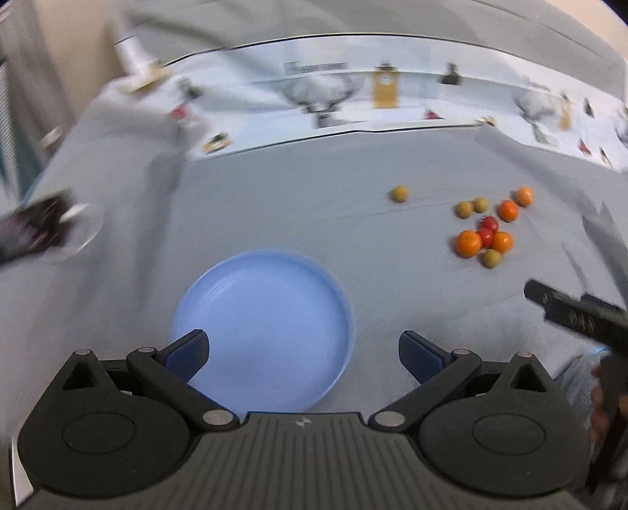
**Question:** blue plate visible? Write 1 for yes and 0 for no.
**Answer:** 1

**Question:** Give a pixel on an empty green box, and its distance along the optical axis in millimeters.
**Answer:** not in this picture

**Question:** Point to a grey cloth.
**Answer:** 275,204

